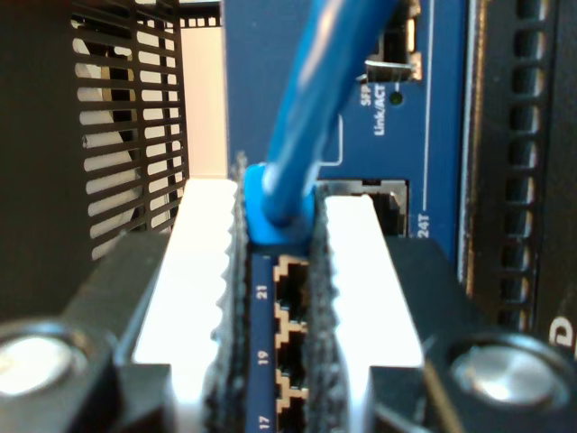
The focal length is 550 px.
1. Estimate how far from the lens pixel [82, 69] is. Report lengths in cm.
35.7cm
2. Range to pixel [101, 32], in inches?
15.4in
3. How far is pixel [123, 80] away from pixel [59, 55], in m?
0.086m
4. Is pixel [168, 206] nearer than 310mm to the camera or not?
no
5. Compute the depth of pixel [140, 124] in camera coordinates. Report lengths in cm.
44.6cm
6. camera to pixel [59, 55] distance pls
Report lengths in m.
0.330m
